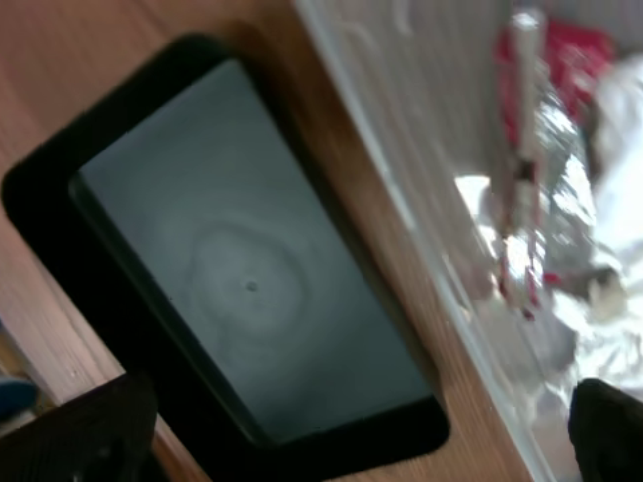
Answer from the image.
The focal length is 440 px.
How far back from the lens is the surface at 52,82?
roughly 293 mm

Estimate how far from the lens the surface at 374,338 is.
roughly 290 mm

depth from camera for the surface at 498,149
roughly 228 mm

